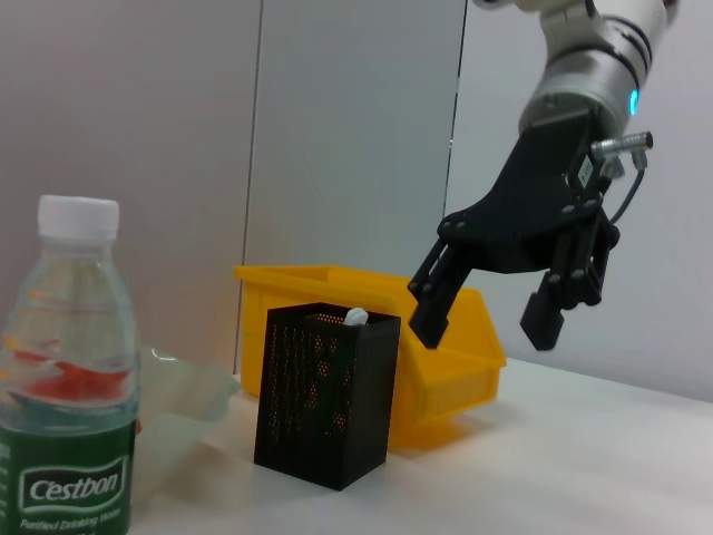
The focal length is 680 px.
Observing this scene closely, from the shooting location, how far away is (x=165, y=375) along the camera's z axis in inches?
21.30

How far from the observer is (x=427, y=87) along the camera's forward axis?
943 millimetres

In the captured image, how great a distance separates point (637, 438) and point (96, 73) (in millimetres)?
573

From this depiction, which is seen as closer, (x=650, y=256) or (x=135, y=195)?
(x=135, y=195)

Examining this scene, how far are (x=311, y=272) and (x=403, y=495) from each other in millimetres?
301

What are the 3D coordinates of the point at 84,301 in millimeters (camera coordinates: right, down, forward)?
(-112, 13, 291)

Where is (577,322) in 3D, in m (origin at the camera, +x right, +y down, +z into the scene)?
(0.310, 0.071, 0.923)

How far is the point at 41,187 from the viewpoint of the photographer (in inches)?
20.69

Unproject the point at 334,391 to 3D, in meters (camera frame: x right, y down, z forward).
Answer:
(-0.009, 0.080, 0.449)

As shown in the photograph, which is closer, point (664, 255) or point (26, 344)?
point (26, 344)

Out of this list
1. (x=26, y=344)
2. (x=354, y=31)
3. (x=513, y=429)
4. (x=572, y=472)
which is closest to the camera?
(x=26, y=344)

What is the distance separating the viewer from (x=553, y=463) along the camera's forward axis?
0.547 m

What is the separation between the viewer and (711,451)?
0.615 meters

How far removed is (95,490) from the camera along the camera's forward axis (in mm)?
291

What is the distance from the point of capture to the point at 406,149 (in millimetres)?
920

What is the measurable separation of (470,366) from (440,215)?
1.538ft

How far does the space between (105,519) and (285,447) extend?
0.597 feet

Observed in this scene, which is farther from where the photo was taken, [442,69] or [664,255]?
[442,69]

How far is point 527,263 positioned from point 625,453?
0.287 m

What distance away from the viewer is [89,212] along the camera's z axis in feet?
0.938

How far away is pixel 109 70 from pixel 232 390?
11.17 inches

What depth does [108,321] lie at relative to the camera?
11.67 inches

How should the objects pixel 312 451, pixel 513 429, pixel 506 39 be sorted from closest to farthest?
pixel 312 451 → pixel 513 429 → pixel 506 39
